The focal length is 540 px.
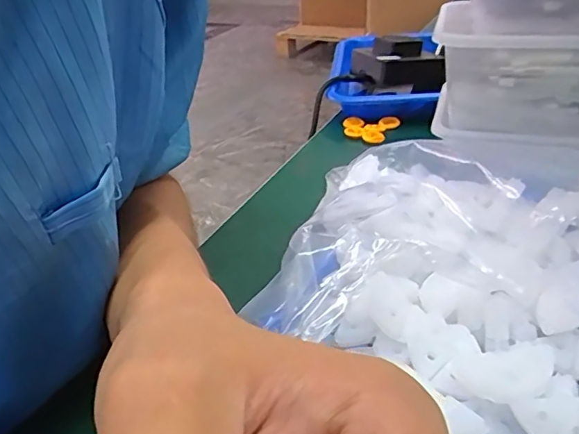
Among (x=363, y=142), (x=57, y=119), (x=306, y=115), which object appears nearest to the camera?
(x=57, y=119)

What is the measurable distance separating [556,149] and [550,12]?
80mm

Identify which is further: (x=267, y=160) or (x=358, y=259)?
(x=267, y=160)

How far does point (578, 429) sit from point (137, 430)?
0.170 metres

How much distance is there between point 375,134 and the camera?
0.501 meters

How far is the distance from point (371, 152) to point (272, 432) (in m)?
0.269

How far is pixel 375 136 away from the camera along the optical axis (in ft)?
1.642

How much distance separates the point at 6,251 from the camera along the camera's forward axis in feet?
0.601

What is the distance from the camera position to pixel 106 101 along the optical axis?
0.198m

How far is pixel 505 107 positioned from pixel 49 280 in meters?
0.276

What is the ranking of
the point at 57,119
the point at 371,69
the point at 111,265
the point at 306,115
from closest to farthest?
the point at 57,119
the point at 111,265
the point at 371,69
the point at 306,115

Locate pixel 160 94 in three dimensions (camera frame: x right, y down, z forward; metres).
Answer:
(-0.060, -0.056, 0.248)

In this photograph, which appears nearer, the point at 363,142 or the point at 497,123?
the point at 497,123

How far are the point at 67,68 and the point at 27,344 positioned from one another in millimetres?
106

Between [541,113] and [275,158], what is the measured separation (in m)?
1.735

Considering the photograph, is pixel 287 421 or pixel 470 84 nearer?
pixel 287 421

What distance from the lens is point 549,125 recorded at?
1.102 feet

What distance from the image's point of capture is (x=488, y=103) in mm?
341

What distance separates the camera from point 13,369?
0.668 feet

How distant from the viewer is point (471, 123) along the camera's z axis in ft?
1.150

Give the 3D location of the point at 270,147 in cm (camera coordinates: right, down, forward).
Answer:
(-7.6, -27.0, 212.3)

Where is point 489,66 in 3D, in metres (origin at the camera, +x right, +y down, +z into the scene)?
(0.114, -0.086, 0.320)

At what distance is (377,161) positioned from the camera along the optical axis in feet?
1.178
